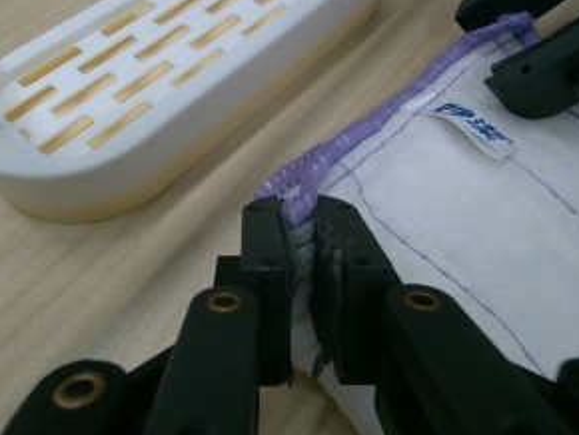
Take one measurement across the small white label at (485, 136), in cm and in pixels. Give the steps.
Real size ≈ 2.4 cm
Edges: (444, 104), (510, 155)
Size in the image = √((510 - 444)² + (155 - 104)²) = 83 px
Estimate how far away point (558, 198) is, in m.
0.106
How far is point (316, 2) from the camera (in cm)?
13.7
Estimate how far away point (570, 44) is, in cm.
12.0
